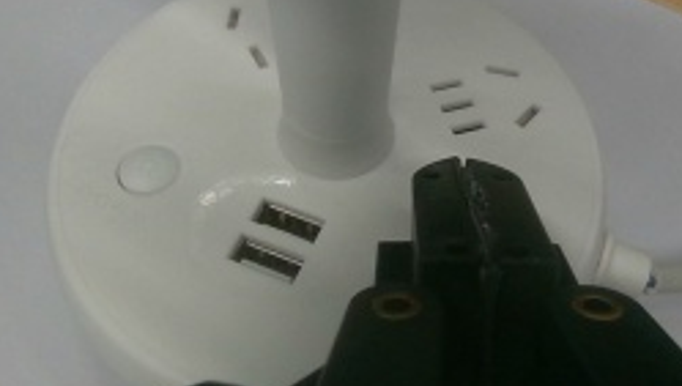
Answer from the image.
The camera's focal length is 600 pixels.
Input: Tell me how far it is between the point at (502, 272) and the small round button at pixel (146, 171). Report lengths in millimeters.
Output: Roughly 78 millimeters
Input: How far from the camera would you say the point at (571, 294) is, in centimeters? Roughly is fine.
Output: Roughly 7 centimeters
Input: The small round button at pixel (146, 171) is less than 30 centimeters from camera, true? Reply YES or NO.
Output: YES
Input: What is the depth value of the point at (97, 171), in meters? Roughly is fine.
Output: Roughly 0.12 meters
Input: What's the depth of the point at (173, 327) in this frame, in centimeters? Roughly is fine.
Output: Roughly 11 centimeters
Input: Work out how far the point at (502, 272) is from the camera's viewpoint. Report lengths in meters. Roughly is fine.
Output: Roughly 0.07 meters
